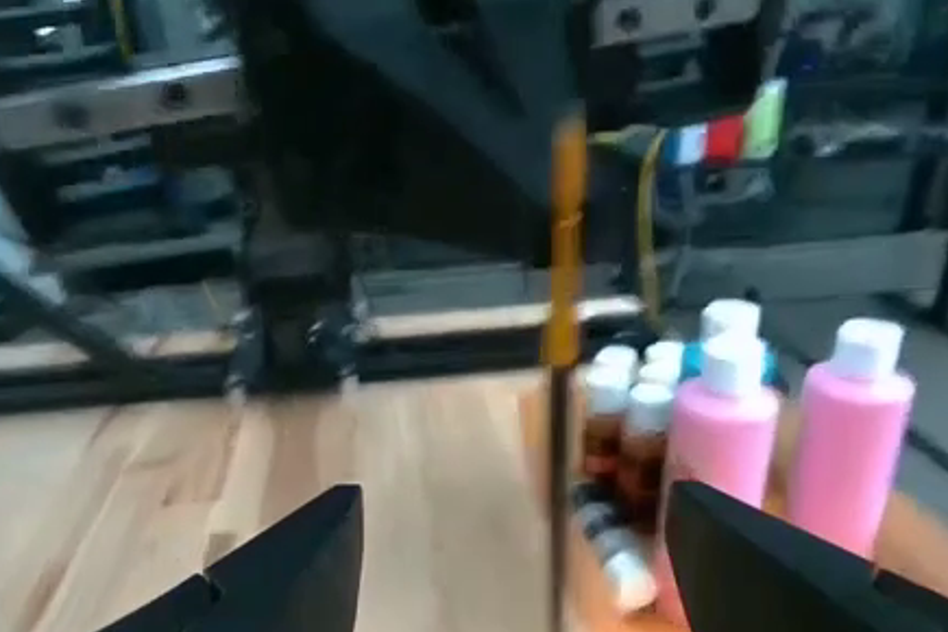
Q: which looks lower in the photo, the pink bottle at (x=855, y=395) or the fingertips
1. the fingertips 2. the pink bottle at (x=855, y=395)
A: 1.
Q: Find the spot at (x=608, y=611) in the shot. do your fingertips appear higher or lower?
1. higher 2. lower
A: 1.
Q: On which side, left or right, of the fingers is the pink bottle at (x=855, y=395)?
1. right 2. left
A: 1.
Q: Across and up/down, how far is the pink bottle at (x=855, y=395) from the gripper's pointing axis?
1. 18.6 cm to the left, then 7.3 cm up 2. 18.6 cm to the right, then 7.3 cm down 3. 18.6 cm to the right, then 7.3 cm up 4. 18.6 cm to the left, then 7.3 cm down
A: 2.
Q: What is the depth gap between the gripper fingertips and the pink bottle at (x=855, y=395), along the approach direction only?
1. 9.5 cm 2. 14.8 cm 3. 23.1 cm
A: 3.
